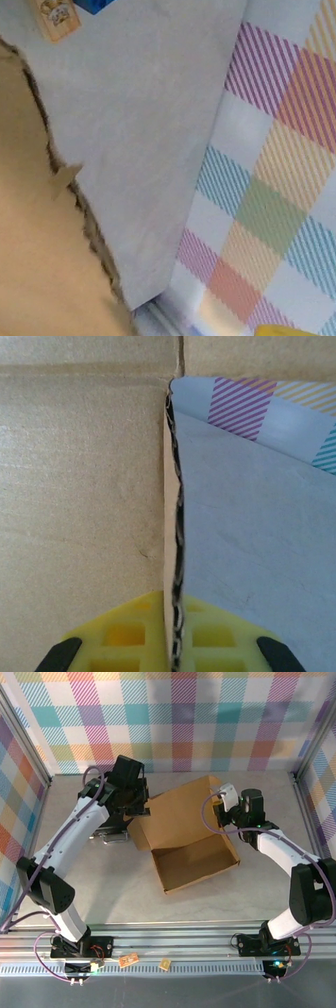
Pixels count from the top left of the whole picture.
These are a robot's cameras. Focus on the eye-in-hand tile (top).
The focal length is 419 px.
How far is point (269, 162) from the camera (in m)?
0.520
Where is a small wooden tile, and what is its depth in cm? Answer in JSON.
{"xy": [51, 9], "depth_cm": 30.8}
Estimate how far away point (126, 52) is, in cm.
39.9
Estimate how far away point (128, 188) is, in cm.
54.1
